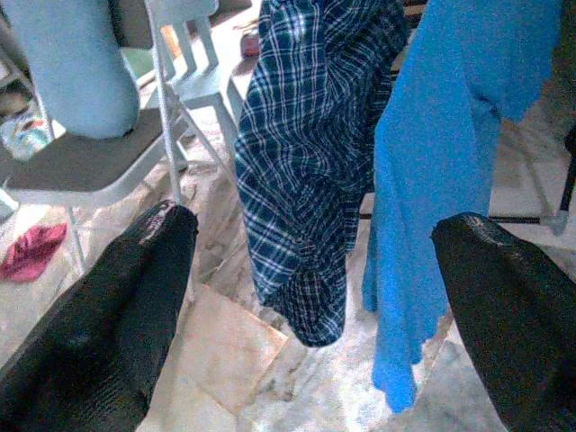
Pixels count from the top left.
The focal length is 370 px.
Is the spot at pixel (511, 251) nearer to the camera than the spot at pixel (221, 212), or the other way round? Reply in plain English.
Between the spot at pixel (221, 212) and the spot at pixel (511, 251), the lens is nearest to the spot at pixel (511, 251).
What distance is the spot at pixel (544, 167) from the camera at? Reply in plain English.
The camera is separated from the spot at pixel (544, 167) by 1009 mm.
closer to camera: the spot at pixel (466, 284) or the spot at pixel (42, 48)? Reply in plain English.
From the camera's viewpoint, the closer of the spot at pixel (466, 284) and the spot at pixel (42, 48) is the spot at pixel (466, 284).
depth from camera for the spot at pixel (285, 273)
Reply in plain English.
The scene depth at the spot at pixel (285, 273) is 282 mm.
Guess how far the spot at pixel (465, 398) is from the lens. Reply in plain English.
From where the picture was taken, the spot at pixel (465, 398) is about 699 mm away.
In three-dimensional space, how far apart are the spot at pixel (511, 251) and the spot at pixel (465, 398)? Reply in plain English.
The actual distance between the spot at pixel (511, 251) and the spot at pixel (465, 398) is close to 775 mm.
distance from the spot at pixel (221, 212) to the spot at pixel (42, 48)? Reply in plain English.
From the spot at pixel (221, 212) to the spot at pixel (42, 48) it is 632 mm.
